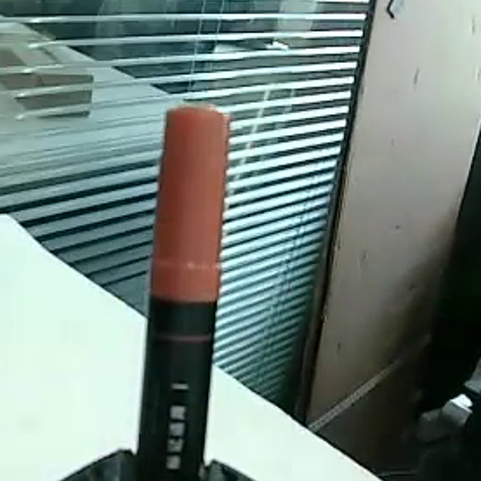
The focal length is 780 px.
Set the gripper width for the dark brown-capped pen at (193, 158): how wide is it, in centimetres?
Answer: 1.1 cm.
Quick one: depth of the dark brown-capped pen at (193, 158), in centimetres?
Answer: 12.8 cm.
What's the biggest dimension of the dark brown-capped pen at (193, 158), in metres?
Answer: 0.032 m.
